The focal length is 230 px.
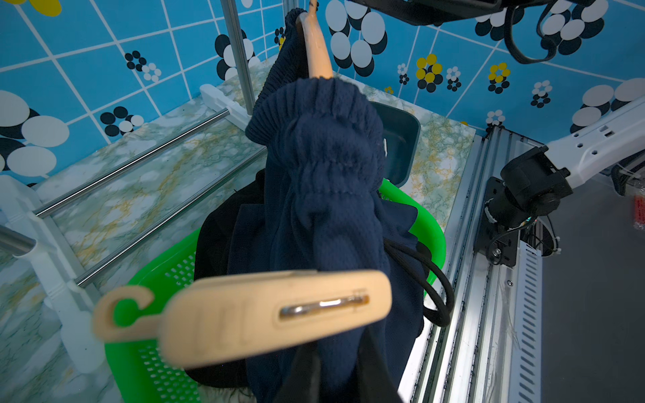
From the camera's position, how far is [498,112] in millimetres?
638

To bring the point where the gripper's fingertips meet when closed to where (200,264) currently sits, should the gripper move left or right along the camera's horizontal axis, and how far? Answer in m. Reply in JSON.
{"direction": "left", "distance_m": 0.178}

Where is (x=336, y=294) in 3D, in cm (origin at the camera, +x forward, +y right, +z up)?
(6.1, 0.1, -2.6)

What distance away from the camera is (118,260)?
0.361 m

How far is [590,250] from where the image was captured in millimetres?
445

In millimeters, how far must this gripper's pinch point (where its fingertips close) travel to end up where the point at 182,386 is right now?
270

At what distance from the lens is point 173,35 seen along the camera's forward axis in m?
0.521

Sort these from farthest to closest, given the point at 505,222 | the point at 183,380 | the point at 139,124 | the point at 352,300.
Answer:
the point at 139,124, the point at 505,222, the point at 183,380, the point at 352,300

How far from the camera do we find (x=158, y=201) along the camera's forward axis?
0.434 m

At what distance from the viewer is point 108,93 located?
467 millimetres

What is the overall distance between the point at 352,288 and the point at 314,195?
0.096 ft

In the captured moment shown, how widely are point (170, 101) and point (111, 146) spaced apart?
0.528ft

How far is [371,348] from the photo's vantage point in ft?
0.231

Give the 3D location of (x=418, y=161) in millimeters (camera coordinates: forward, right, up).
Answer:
(555, 209, 64)

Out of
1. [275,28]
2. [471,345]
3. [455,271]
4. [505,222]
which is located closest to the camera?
[471,345]

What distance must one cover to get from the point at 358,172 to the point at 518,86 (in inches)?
28.55

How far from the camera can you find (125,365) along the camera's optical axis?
0.220 metres

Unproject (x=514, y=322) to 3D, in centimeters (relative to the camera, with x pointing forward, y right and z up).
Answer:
(35.8, 28.8, -19.9)

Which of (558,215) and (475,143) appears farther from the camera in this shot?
(475,143)

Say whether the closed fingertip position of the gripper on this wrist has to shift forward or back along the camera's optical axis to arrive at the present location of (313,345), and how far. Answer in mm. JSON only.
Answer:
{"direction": "back", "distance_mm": 26}

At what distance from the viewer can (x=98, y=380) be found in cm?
28.3

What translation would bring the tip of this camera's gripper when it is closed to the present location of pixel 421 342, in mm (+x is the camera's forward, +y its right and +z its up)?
(244, 132, -165)

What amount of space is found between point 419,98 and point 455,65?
128mm

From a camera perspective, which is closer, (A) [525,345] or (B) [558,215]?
(A) [525,345]

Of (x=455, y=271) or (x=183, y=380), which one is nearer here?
(x=183, y=380)

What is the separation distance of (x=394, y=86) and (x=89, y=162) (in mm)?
810

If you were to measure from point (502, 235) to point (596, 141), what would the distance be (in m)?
0.189
